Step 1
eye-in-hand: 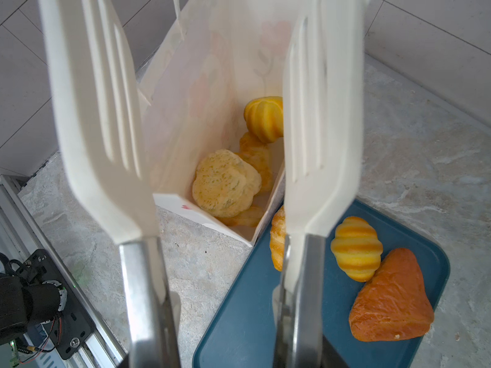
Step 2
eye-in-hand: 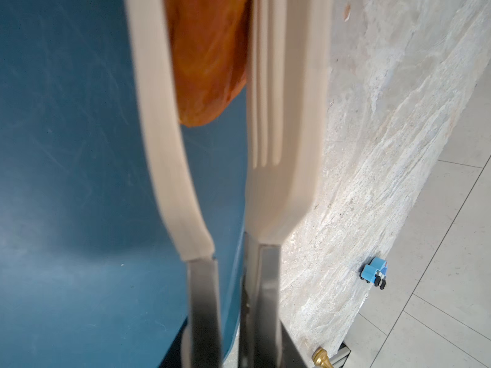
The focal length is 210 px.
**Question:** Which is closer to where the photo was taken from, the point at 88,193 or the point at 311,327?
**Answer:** the point at 88,193

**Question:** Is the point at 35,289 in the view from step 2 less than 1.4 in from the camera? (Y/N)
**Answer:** N

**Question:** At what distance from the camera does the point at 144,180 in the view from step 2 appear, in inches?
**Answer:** 4 in

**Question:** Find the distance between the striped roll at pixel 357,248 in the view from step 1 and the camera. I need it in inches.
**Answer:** 12 in

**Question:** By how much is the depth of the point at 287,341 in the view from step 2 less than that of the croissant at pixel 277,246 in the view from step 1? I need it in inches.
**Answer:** 11 in

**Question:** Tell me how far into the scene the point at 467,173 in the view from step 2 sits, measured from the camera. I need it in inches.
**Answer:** 16 in

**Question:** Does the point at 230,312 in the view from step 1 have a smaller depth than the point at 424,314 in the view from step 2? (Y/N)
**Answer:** Y

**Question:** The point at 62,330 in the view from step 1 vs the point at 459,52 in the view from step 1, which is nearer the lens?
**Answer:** the point at 62,330 in the view from step 1

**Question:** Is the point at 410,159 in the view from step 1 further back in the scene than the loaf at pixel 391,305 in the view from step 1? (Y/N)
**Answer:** Y

